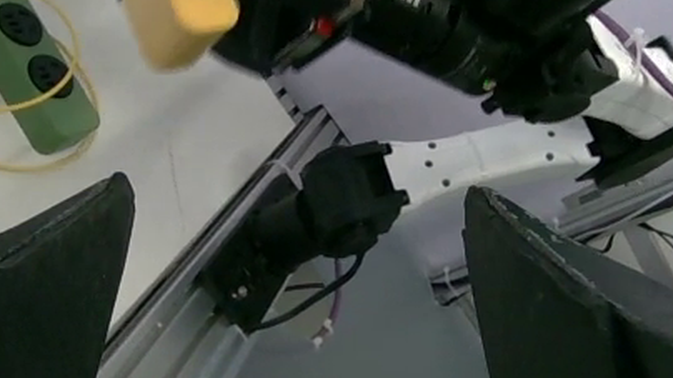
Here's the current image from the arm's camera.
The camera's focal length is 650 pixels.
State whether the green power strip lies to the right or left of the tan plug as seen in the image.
left
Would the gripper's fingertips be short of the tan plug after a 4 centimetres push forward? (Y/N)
Y
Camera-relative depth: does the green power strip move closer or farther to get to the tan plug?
closer
